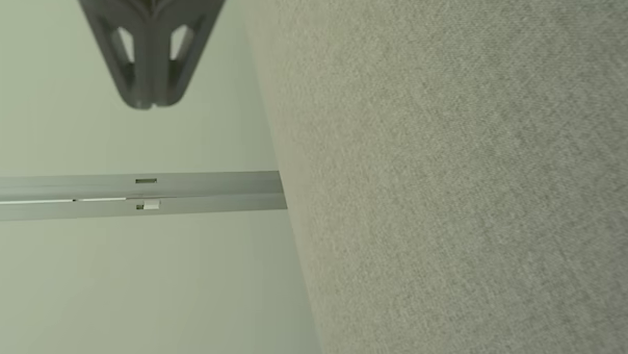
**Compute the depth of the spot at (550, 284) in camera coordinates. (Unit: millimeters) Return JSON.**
{"estimate_mm": 205}

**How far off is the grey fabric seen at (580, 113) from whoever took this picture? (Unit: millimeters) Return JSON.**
{"estimate_mm": 189}

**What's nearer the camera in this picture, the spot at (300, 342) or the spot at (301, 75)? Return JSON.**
{"estimate": "spot at (301, 75)"}

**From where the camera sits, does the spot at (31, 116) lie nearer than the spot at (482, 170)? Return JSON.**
{"estimate": false}

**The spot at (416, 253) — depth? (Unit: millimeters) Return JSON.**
{"estimate_mm": 277}

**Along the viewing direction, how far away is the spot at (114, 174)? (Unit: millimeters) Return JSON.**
{"estimate_mm": 778}

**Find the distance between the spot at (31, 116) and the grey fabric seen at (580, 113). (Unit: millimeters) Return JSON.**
{"estimate_mm": 809}

